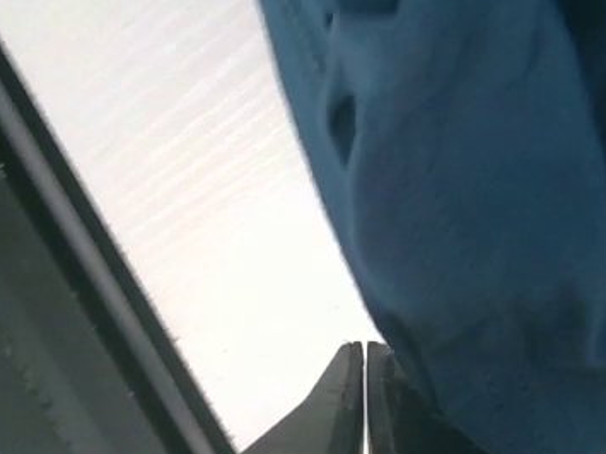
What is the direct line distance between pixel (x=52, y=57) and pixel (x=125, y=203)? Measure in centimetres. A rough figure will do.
~6 centimetres
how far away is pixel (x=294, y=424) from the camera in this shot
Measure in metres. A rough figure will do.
Around 0.09 metres.
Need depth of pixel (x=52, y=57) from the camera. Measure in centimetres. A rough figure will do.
Close to 24 centimetres.
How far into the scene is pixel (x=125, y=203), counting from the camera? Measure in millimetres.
Maybe 245 millimetres.
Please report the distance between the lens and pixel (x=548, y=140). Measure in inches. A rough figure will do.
Close to 4 inches.
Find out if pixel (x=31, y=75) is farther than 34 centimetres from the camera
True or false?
False.
